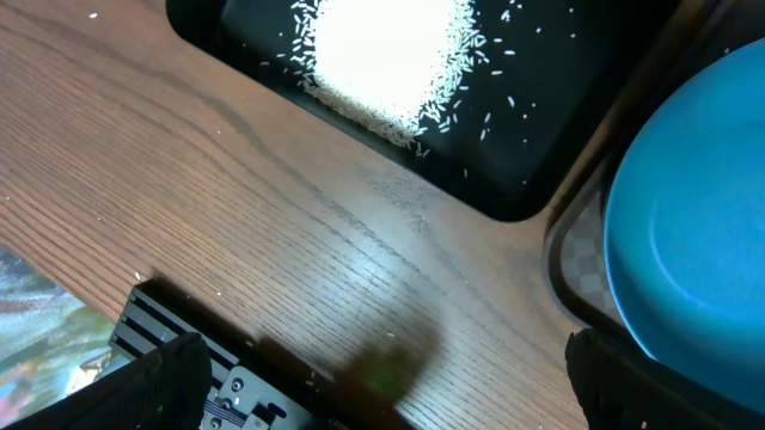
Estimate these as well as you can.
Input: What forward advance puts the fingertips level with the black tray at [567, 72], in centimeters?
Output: The black tray at [567, 72] is 18.7 cm ahead.
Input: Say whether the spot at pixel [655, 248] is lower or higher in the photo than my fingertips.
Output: In the photo, the spot at pixel [655, 248] appears higher than the fingertips.
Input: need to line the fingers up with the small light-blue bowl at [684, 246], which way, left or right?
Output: right
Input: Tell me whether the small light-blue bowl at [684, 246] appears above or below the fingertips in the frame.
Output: The small light-blue bowl at [684, 246] appears above the fingertips in the frame.
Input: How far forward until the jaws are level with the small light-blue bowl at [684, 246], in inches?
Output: 5.4 in.
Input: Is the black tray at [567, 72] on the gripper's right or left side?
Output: That's right.
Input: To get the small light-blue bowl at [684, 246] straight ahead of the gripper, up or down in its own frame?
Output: Move the gripper down.
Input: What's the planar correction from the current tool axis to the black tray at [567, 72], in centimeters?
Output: It's 11.4 cm right and 4.7 cm up.
